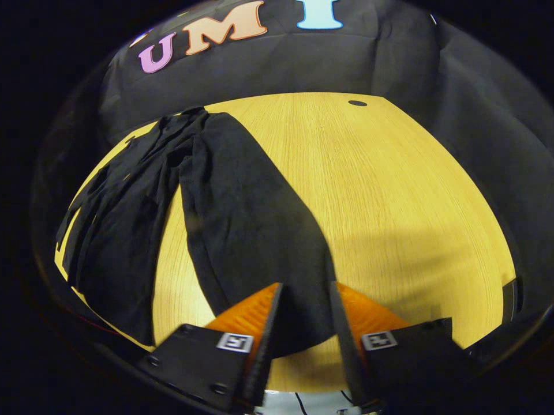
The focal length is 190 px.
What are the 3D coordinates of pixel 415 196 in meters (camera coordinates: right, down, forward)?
(0.180, -0.022, 0.204)

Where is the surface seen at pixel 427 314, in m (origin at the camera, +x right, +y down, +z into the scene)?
(0.138, 0.112, 0.108)

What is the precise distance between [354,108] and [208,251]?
0.500m

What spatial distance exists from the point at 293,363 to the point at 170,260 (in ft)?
0.580

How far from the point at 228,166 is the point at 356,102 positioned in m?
0.448

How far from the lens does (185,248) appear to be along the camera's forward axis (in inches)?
7.72

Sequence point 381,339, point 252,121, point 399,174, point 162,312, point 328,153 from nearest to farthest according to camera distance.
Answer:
point 381,339 → point 162,312 → point 399,174 → point 328,153 → point 252,121

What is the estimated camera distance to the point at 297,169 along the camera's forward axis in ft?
0.860

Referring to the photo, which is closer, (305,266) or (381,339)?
(381,339)

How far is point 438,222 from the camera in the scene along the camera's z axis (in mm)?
171

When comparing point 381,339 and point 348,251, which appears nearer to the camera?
point 381,339

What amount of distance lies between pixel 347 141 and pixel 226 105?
443 millimetres

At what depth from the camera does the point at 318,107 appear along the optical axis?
1.367 feet

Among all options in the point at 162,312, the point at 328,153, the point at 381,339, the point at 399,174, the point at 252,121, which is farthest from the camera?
the point at 252,121

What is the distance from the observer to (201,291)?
15.9 centimetres

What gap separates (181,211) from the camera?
237 mm

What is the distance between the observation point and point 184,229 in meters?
0.216

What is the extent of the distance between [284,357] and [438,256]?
0.638 ft

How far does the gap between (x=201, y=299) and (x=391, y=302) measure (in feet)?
0.587

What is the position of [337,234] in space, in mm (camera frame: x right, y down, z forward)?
(61, 30, 183)

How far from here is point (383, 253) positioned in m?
0.161

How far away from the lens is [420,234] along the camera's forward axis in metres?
0.166

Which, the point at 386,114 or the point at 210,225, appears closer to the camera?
the point at 210,225
